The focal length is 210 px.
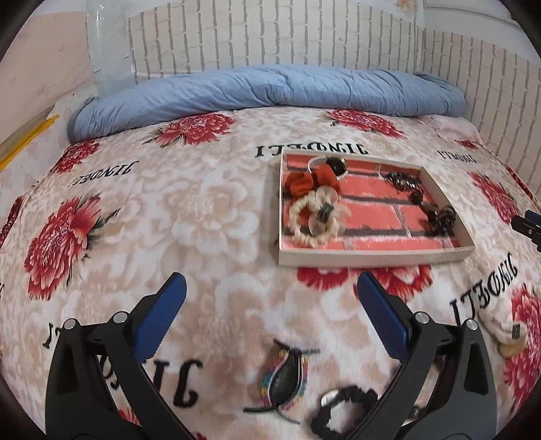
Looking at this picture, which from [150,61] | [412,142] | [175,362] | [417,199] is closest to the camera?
[175,362]

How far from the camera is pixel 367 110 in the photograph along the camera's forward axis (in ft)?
2.365

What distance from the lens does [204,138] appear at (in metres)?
0.519

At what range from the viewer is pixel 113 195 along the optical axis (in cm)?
34.9

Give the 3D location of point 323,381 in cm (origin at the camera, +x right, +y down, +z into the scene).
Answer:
(5.1, 16.0, 15.0)

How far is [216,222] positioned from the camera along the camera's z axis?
0.298 metres

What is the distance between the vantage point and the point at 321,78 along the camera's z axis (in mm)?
698

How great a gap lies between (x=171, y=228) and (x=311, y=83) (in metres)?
0.726

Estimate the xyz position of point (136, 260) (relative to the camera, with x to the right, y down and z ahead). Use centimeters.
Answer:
(-18.6, 6.3, 24.3)

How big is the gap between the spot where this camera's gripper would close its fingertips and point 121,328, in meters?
0.094

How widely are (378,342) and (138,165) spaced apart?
0.576 meters

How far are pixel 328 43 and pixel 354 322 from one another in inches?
50.75

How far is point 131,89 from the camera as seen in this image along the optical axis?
2.093ft

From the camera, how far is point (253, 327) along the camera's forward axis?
194 millimetres

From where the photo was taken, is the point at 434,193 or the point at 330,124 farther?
the point at 330,124

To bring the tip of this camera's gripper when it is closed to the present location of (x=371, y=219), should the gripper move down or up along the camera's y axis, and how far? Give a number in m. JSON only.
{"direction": "up", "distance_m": 0.029}

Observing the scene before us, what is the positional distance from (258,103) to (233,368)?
0.774 m

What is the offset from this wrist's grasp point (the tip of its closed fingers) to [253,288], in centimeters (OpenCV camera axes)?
(-1.9, 4.8, 9.6)

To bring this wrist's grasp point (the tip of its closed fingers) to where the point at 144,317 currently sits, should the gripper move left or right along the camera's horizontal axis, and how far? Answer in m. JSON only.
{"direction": "left", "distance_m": 0.050}

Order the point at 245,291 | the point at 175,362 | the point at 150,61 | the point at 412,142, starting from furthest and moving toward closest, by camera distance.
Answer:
the point at 150,61 → the point at 412,142 → the point at 245,291 → the point at 175,362

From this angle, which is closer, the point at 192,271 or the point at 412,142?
the point at 192,271

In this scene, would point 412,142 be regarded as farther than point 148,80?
No

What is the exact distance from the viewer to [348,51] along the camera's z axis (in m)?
0.879

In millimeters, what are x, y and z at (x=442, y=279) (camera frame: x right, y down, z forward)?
(252, 94, 218)

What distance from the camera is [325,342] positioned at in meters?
0.181

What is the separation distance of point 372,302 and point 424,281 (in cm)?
21.4

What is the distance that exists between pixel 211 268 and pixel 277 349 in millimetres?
123
